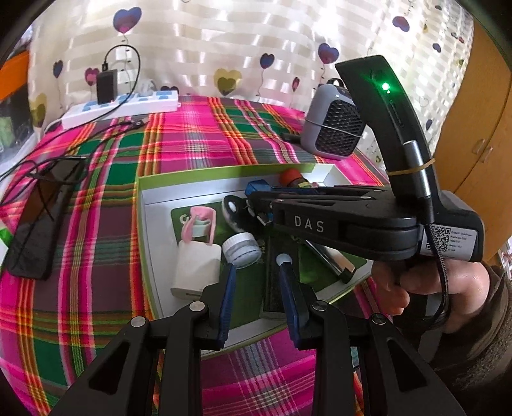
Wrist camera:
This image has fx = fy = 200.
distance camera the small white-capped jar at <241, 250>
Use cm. About 14.4 cm.
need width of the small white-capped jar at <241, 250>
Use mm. Approximately 26 mm.
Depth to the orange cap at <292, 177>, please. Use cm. Depth: 20.8 cm.
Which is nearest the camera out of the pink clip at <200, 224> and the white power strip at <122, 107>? The closer one is the pink clip.
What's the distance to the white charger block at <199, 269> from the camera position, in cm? 12.5 cm, roughly.
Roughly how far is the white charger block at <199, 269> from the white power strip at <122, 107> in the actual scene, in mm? Estimated: 341 mm.
